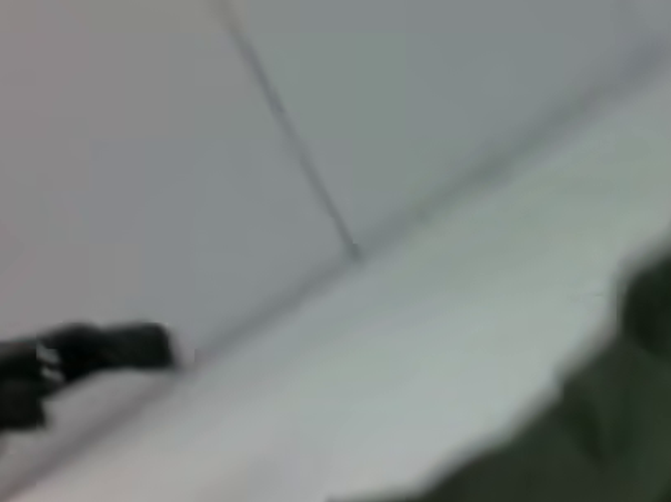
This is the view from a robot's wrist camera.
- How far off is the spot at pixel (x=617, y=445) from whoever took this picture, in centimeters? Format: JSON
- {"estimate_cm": 46.3}
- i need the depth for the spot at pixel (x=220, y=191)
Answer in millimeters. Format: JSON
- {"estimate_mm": 893}
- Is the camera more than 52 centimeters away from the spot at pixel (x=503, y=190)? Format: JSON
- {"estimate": true}
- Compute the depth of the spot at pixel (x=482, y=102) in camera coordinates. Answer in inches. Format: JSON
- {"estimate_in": 38.6}
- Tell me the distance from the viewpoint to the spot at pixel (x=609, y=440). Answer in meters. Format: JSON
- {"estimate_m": 0.468}
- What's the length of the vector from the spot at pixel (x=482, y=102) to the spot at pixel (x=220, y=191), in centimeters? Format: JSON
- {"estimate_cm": 27.9}
